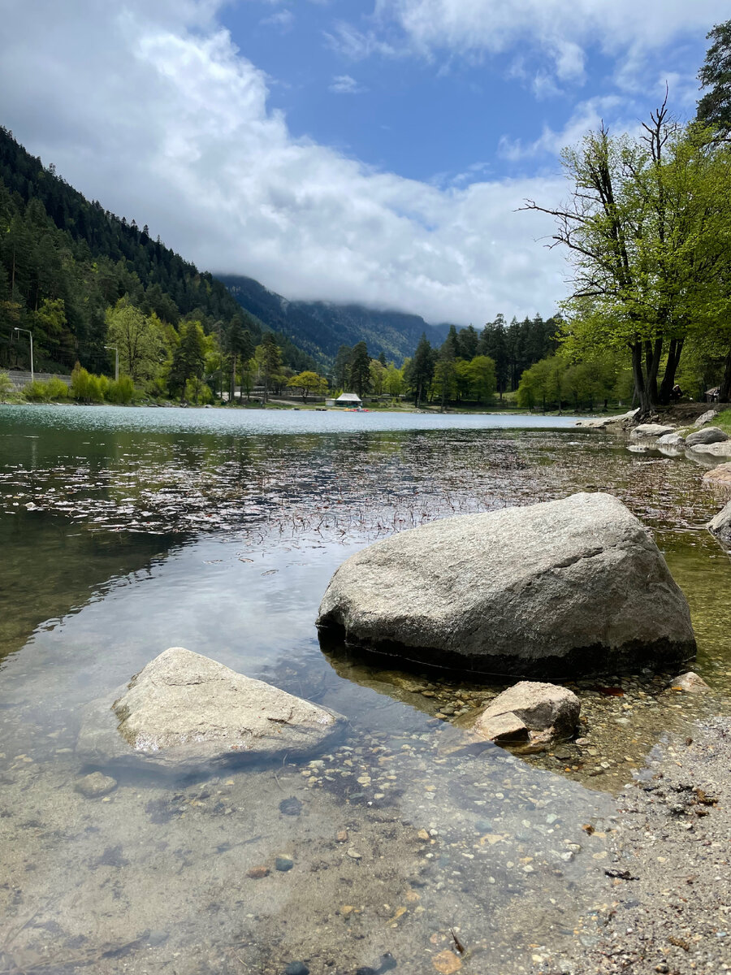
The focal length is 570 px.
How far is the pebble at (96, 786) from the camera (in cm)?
387.4
